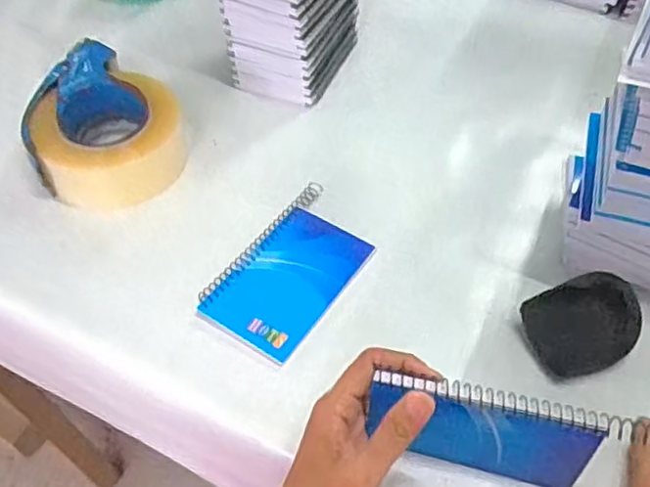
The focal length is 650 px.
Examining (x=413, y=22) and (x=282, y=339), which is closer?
(x=282, y=339)

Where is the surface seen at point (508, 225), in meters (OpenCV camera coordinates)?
(0.156, -0.015, 0.548)

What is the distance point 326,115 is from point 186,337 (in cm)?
27.0

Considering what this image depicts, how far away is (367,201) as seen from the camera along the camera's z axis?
558mm

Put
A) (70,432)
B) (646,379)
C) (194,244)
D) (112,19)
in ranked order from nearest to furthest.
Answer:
(646,379)
(194,244)
(112,19)
(70,432)

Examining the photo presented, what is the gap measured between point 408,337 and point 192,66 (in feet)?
1.223

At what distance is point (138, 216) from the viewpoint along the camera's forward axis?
0.553m

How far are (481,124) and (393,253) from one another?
187mm

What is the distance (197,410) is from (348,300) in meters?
0.138

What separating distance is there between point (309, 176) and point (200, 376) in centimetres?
20.6

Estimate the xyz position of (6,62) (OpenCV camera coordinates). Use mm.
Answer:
(-325, -185, 658)

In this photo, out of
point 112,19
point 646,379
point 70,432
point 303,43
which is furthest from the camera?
point 70,432

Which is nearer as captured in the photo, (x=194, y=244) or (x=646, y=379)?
(x=646, y=379)

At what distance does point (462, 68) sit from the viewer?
689 millimetres

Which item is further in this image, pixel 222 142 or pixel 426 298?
pixel 222 142

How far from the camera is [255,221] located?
53.8cm

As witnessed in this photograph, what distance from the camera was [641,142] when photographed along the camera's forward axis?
40.8cm

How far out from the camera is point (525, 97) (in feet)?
2.146

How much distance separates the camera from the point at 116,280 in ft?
1.674

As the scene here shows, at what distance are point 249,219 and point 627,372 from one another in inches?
12.24

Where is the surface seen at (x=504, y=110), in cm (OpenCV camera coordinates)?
(17.8, -13.1, 63.9)

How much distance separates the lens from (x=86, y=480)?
3.840 feet

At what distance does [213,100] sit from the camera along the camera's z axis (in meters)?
0.641
